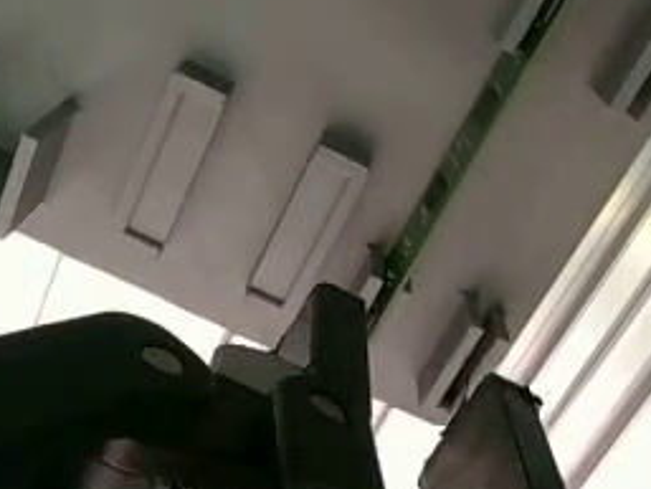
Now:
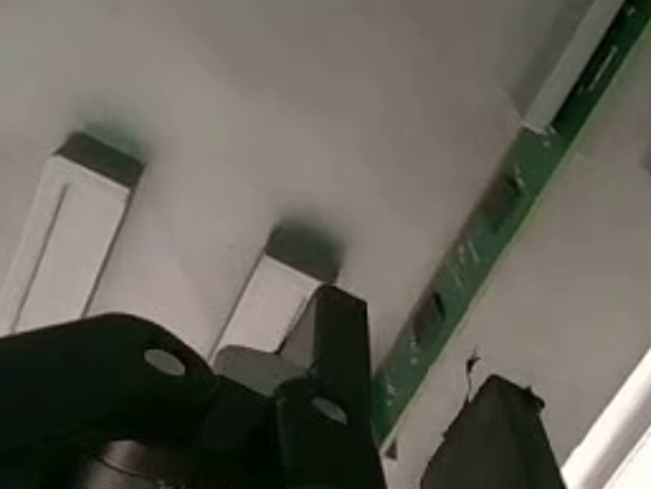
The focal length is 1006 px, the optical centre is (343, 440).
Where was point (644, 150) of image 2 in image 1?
[585, 73]
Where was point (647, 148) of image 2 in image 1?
[586, 71]
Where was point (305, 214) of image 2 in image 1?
[346, 119]
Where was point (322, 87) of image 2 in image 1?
[360, 26]
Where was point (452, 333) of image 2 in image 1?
[450, 198]
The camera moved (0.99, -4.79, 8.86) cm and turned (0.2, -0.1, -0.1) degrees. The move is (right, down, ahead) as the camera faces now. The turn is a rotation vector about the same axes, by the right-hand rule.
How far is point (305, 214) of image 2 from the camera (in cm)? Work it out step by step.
In image 1: (346, 119)
Lens distortion: small
Corrected for the turn = (346, 119) rotated by (-0.2, 0.1, 0.1) degrees = (348, 123)
Disparity in y = 123 - 214 = -91 px
Pixels from centre = 123 - 440 = -317 px
Depth = (focal length · move down - pixels from centre · move ahead) / disparity = (1006 · (-4.79) - (-317) · 8.86) / (-91) = (-4818.74 - (-2808.62)) / (-91) = -2010.12 / (-91) = 22.1 cm
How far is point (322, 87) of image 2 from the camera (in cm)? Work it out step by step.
In image 1: (360, 26)
Lens distortion: small
Corrected for the turn = (360, 26) rotated by (-0.2, 0.1, 0.1) degrees = (362, 30)
Disparity in y = 30 - 87 = -57 px
Pixels from centre = 30 - 440 = -410 px
Depth = (focal length · move down - pixels from centre · move ahead) / disparity = (1006 · (-4.79) - (-410) · 8.86) / (-57) = (-4818.74 - (-3632.6)) / (-57) = -1186.14 / (-57) = 20.8 cm
